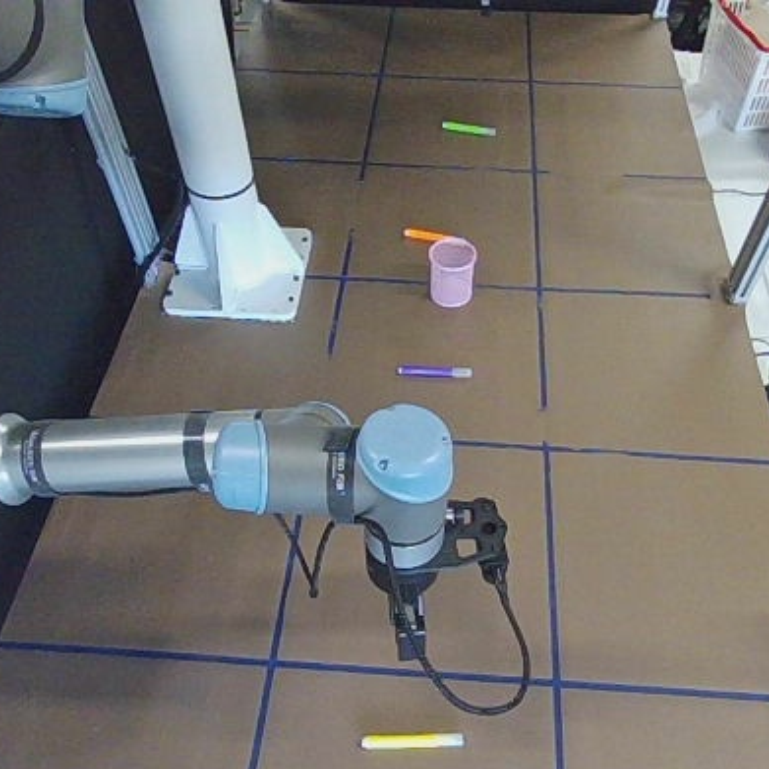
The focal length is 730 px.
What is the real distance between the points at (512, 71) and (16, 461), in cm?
176.6
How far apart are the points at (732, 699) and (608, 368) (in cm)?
61.5
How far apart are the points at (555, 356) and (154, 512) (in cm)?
76.1
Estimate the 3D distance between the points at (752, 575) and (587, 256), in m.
0.746
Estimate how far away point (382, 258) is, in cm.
151.6
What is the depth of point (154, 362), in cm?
134.7
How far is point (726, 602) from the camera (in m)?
1.076
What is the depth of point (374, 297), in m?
1.448
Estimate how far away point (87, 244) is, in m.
1.414
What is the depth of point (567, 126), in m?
1.803
